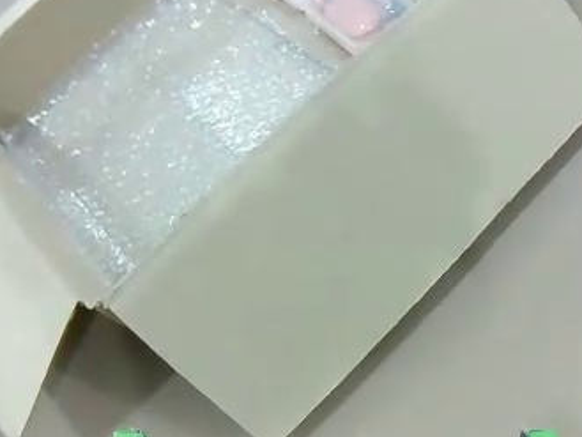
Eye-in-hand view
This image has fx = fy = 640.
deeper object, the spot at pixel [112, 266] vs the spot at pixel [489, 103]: spot at pixel [112, 266]
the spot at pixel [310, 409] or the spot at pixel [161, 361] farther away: spot at pixel [161, 361]
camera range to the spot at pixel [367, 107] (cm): 35
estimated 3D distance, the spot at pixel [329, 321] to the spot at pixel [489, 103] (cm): 16
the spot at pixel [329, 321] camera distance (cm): 35
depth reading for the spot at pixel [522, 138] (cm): 37
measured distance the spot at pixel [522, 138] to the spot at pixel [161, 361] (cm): 27
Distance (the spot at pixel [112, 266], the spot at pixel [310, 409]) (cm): 18
